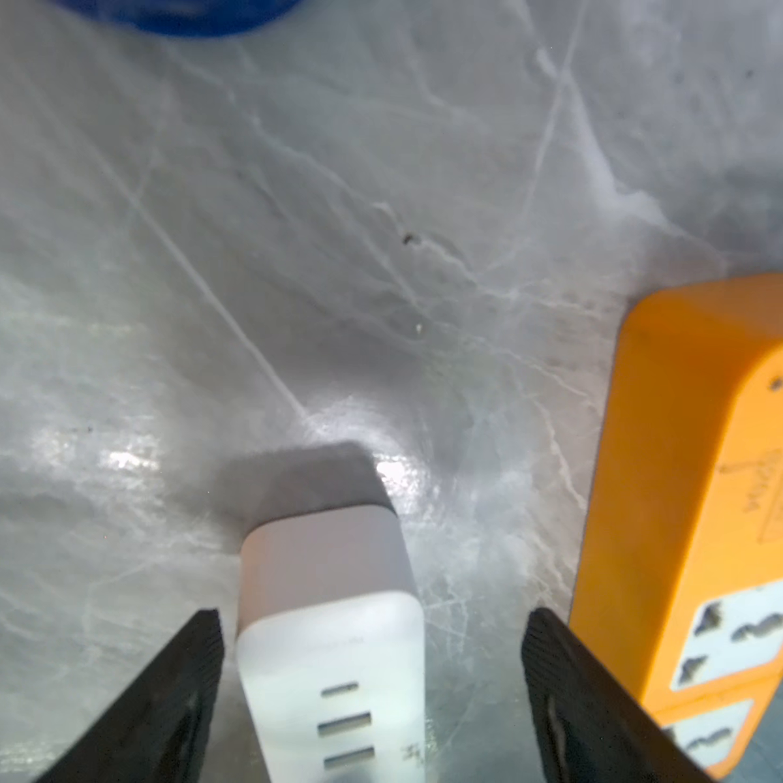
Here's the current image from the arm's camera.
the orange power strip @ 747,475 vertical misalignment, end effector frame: Up: 33 mm.
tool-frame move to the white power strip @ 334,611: Left: 9 mm, up: 11 mm and back: 3 mm.
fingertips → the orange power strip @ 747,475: 82 mm.
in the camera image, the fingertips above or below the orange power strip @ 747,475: Below.
